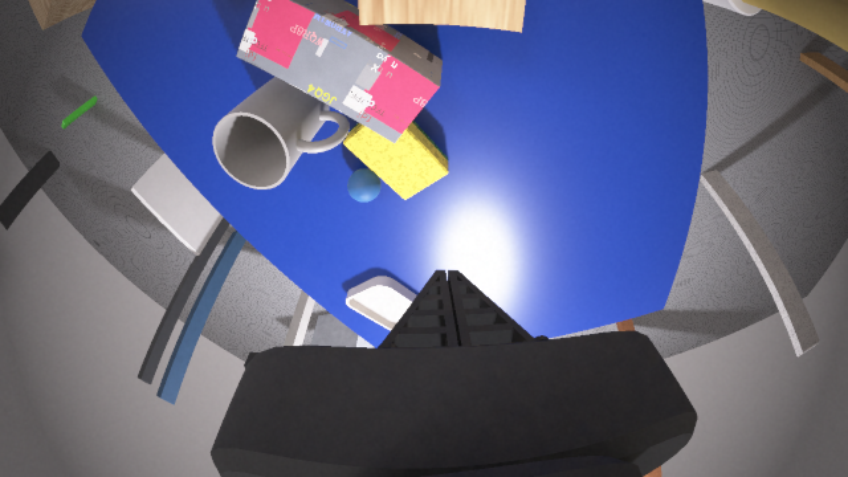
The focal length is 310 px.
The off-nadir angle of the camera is 47 degrees.
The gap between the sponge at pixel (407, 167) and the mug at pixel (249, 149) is 1.4 cm.
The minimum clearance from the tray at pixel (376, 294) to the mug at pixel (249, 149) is 27.4 cm.
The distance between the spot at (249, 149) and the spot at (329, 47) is 14.7 cm.
